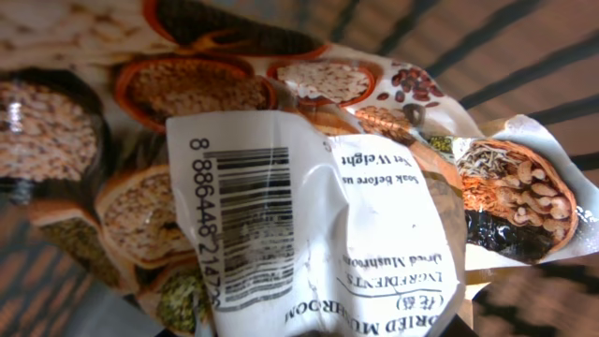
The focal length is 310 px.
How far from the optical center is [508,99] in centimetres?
19.0

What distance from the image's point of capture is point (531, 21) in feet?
0.475

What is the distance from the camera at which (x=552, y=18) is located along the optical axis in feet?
0.454

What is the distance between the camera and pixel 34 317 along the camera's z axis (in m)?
0.198

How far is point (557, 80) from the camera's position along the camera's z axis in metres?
0.161

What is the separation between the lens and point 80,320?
0.256 m
